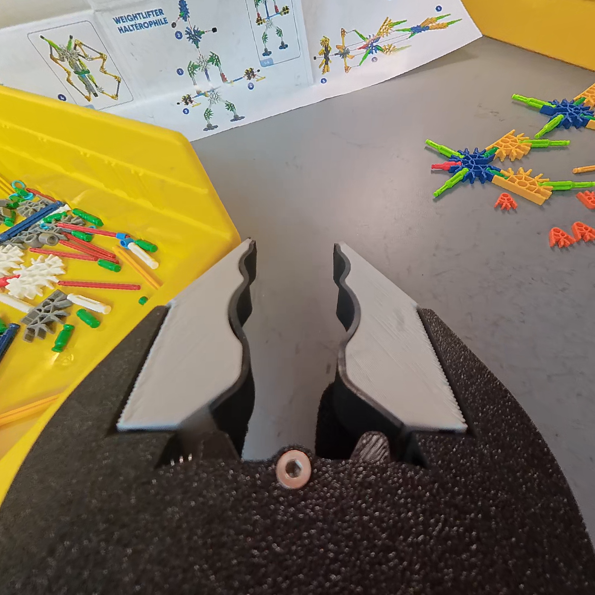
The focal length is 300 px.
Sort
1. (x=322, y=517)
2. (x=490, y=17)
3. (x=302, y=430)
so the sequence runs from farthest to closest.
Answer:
(x=490, y=17) → (x=302, y=430) → (x=322, y=517)

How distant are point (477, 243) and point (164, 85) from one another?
0.339 m

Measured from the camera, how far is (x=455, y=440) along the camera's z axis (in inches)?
2.47

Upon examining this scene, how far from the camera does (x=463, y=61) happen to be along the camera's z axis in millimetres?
326

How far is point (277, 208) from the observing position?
24.4 centimetres

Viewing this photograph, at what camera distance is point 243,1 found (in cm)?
27.4

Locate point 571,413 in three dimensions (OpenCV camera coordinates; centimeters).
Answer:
(12.9, 5.4, 14.7)

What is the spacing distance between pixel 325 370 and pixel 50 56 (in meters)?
0.366

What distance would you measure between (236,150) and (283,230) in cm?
12.3

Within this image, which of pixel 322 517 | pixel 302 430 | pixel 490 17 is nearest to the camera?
pixel 322 517

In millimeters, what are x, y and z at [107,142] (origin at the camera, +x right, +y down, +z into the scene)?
(-102, -84, 158)

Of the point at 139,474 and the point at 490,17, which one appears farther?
the point at 490,17

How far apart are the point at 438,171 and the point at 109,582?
0.280m

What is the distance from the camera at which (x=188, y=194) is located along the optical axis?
154 mm

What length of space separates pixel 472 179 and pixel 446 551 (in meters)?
0.251

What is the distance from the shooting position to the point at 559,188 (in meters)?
0.211

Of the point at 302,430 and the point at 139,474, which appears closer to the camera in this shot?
the point at 139,474

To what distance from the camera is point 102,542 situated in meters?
0.047

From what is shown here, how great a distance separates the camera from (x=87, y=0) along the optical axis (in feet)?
0.775

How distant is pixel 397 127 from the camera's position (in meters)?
0.280

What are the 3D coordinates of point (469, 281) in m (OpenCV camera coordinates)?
(0.107, -0.011, 0.188)
